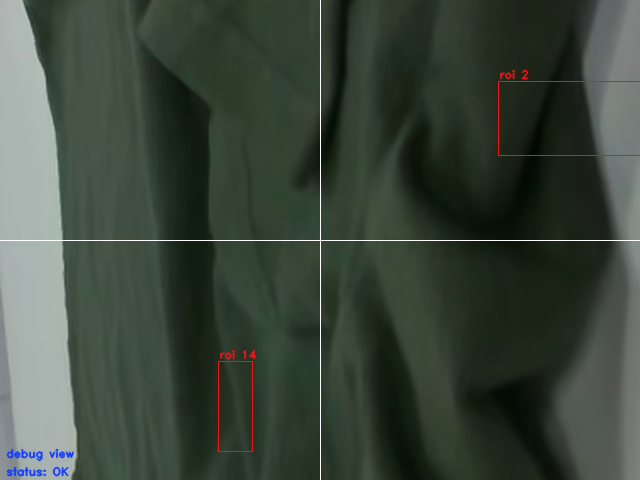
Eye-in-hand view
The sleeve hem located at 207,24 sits 10.2 inches from the camera.
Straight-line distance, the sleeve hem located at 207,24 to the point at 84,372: 14.5 inches.
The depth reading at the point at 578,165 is 6.4 inches.
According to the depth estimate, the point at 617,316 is 6.3 inches from the camera.
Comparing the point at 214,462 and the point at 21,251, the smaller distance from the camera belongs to the point at 214,462.
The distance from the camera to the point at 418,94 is 6.8 inches.
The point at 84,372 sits 23.2 inches from the camera.
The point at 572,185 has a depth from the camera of 6.4 inches.
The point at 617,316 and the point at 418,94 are 1.9 inches apart.
